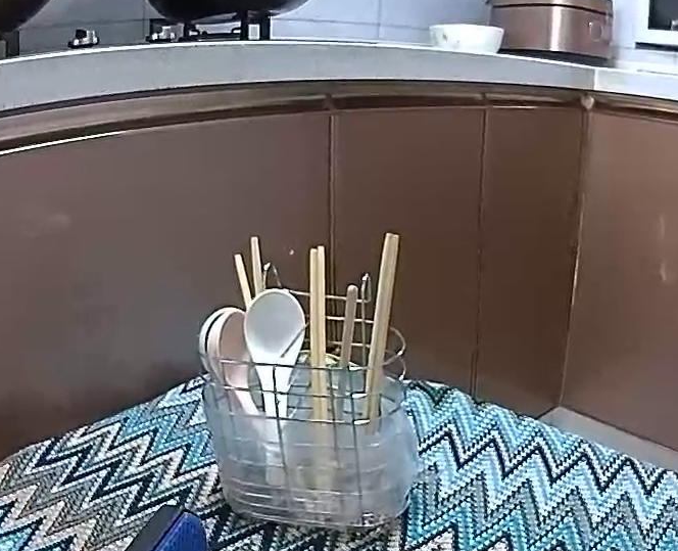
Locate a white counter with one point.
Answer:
(216,59)

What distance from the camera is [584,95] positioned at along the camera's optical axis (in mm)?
1083

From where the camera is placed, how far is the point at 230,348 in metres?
0.426

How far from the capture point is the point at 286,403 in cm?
39.8

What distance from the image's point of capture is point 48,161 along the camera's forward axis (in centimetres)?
53.9

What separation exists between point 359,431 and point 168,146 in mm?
371

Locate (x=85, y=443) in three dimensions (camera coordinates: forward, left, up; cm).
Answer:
(53.9, 24.2, -14.7)

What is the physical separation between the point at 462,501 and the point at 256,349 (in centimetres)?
19.2

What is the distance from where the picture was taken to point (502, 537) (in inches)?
16.03

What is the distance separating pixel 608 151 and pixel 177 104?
0.819m

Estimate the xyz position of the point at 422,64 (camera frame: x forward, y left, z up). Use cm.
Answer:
(79.8, -10.1, 27.9)

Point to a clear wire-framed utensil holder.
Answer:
[313,453]

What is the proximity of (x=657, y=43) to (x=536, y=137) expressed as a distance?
0.768 meters

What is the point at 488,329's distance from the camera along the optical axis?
1.055 m

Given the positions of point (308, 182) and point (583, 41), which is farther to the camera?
point (583, 41)

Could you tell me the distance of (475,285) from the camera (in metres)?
1.001

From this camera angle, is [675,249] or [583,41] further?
[583,41]

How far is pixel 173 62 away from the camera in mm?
588

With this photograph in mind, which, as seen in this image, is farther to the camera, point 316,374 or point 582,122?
point 582,122
